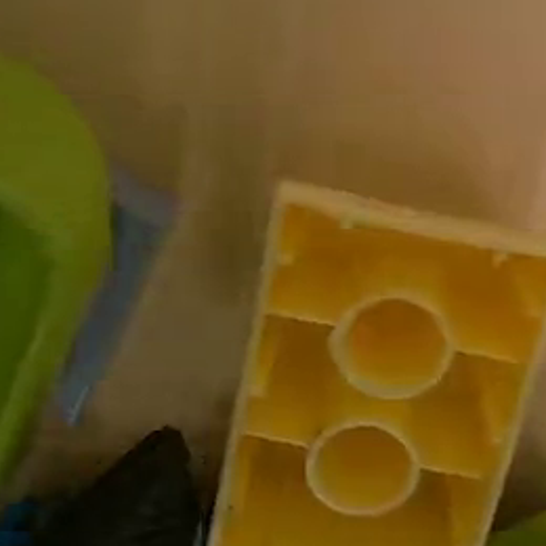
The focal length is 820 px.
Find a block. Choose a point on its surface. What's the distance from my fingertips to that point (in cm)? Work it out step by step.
Where the fingertips would meet: at (391, 467), depth ≈ 9.5 cm
Block: at (404, 320), depth ≈ 9.3 cm
Ahead = object depth − fingertip depth = 9.3 − 9.5 = -0.2 cm
Right of the fingertips ≈ 0.1 cm
Down from the fingertips ≈ -1.7 cm
Distance = √(ahead² + right² + down²) = √((-0.2)² + 0.1² + (-1.7)²) = 1.7 cm
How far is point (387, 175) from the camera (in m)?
0.108
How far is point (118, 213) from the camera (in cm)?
10.4
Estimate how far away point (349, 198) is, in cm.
8.7
